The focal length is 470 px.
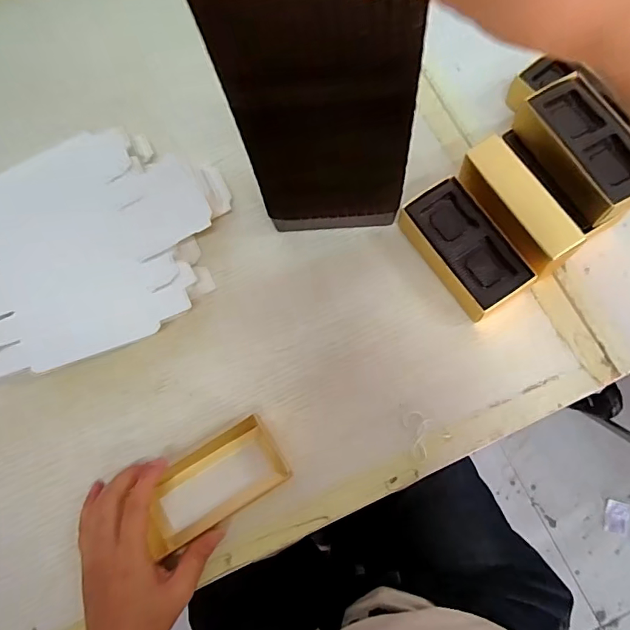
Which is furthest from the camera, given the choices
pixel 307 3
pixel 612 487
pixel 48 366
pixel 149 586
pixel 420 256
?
pixel 612 487

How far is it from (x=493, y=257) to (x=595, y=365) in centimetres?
12.3

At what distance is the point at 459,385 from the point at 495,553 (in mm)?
270

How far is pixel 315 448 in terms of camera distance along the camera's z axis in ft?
1.233

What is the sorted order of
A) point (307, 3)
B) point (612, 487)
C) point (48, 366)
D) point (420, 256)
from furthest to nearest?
point (612, 487), point (420, 256), point (48, 366), point (307, 3)

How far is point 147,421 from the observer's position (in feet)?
1.297

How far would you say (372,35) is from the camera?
0.284 metres

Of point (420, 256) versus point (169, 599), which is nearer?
point (169, 599)

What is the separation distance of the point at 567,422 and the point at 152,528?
0.981 meters

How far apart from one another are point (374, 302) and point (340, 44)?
0.639 ft

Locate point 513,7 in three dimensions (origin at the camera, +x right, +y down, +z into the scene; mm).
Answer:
(69, -105, 172)

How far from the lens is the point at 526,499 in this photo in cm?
100.3

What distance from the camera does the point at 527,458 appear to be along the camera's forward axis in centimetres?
102.5

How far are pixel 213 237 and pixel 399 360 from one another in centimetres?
20.2

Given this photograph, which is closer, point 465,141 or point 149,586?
point 149,586

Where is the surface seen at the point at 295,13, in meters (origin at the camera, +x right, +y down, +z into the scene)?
(-0.010, -0.158, 0.268)

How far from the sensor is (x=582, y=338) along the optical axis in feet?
1.272

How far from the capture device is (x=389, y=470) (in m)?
0.365

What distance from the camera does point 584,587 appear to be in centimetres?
93.7

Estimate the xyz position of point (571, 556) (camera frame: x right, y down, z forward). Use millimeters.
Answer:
(561, 529, 958)

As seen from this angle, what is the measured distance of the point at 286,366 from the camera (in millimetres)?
399

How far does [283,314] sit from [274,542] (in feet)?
0.618

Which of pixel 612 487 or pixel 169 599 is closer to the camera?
pixel 169 599
